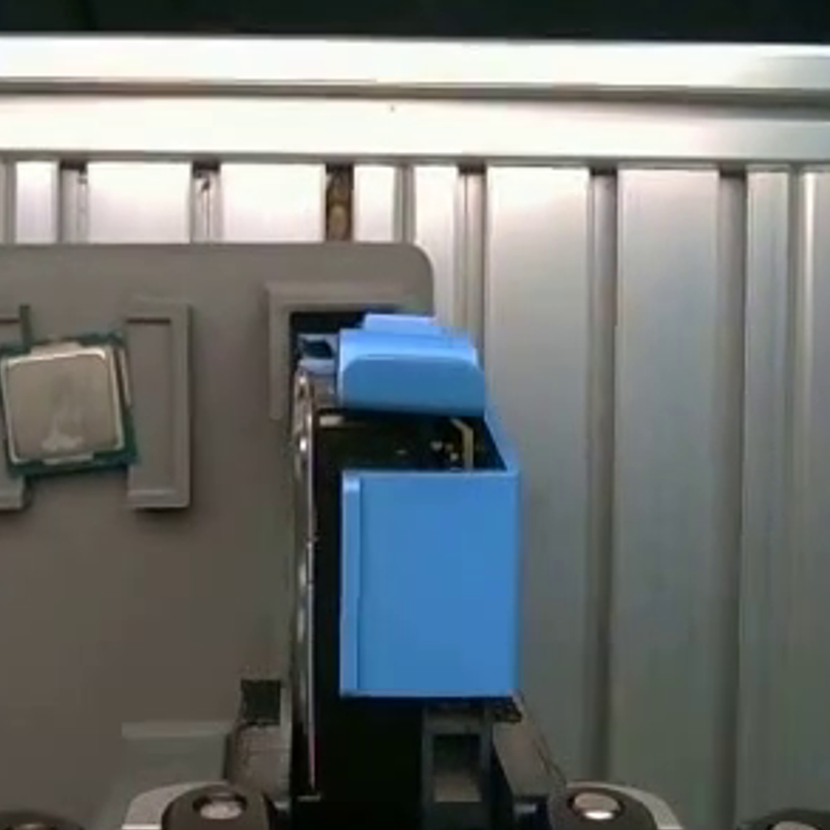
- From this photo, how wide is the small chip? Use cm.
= 3.5
